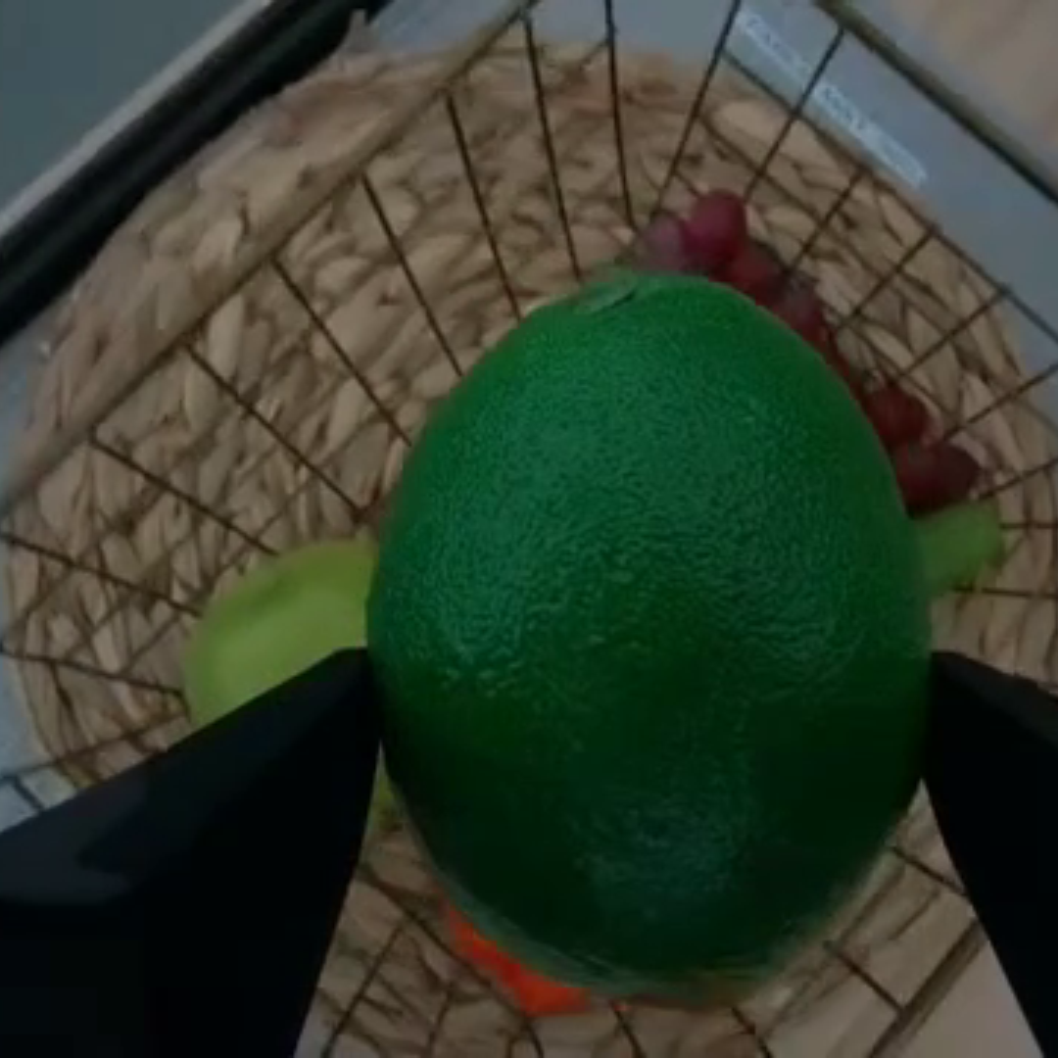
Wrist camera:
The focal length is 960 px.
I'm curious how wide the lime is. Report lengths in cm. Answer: 6.0 centimeters
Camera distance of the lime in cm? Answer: 8.7 centimeters
